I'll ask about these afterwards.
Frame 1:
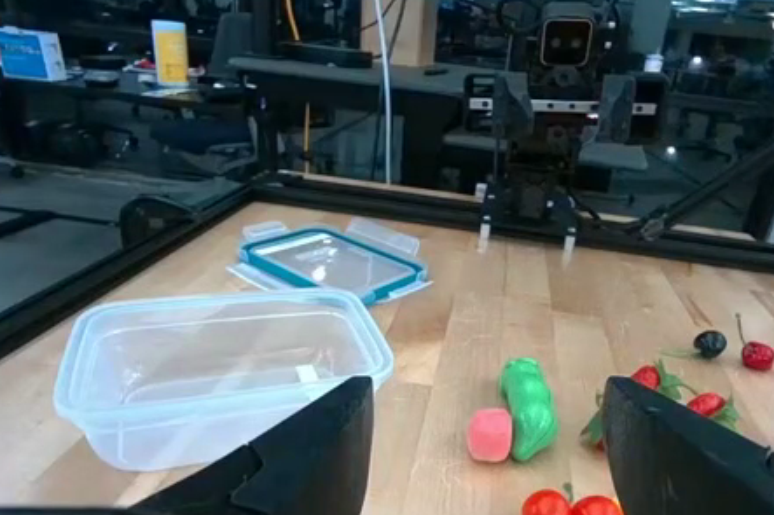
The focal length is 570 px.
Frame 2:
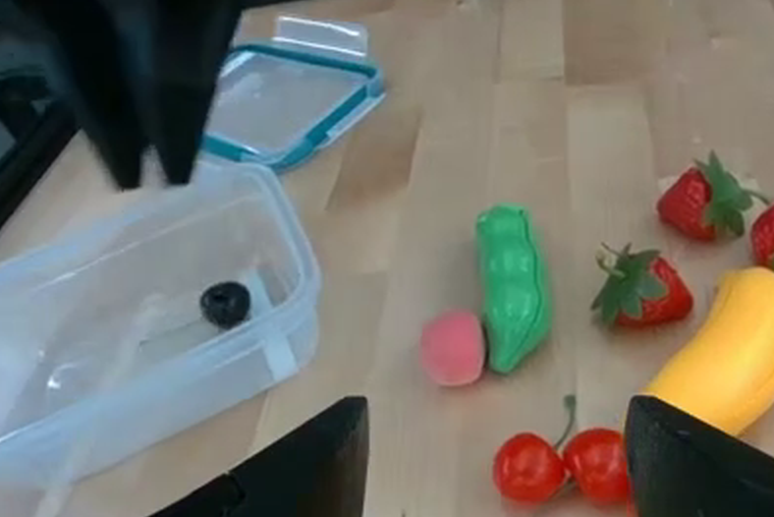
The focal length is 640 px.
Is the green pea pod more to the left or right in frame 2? right
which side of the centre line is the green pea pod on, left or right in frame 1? right
